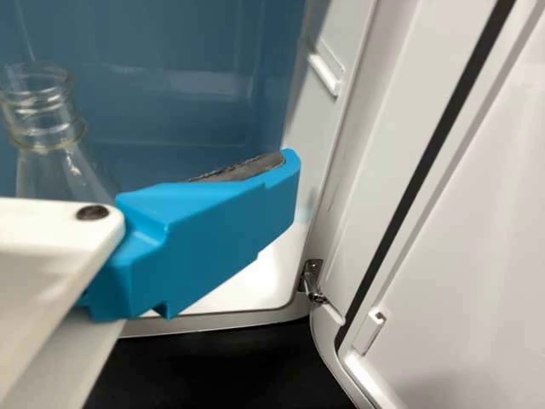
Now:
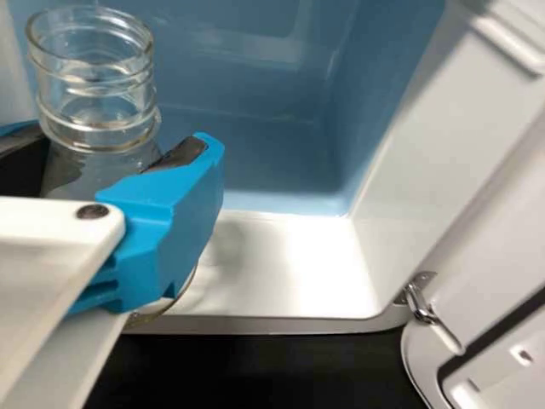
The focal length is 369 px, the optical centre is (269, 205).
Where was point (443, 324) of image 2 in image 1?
[329, 301]
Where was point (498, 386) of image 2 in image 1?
[373, 348]
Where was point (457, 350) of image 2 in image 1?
[341, 321]
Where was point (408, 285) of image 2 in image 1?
[303, 272]
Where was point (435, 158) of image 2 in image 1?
[304, 164]
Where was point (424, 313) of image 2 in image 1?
[315, 295]
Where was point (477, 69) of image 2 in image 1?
[314, 93]
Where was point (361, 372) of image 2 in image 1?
[279, 356]
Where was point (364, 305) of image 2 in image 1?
[277, 296]
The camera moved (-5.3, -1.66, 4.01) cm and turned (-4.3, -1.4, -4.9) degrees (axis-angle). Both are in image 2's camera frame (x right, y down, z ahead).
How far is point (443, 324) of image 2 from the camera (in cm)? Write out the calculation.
In image 1: (329, 301)
Lens distortion: small
With the camera's turn undone = (329, 301) rotated by (4.3, 1.4, 4.9) degrees = (330, 277)
Shift in x = 330 - 443 = -113 px
Pixels from centre = 330 - 269 = 61 px
Depth = (focal length * move right - pixels from centre * move ahead) / shift = (369 * (-5.3) - 61 * 4.01) / (-113) = (-1955.7 - 244.61) / (-113) = -2200.31 / (-113) = 19.5 cm
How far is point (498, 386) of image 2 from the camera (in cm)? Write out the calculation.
In image 1: (373, 348)
Lens distortion: small
With the camera's turn undone = (373, 348) rotated by (4.3, 1.4, 4.9) degrees = (369, 326)
Shift in x = 369 - 498 = -129 px
Pixels from centre = 369 - 269 = 100 px
Depth = (focal length * move right - pixels from centre * move ahead) / shift = (369 * (-5.3) - 100 * 4.01) / (-129) = (-1955.7 - 401) / (-129) = -2356.7 / (-129) = 18.3 cm
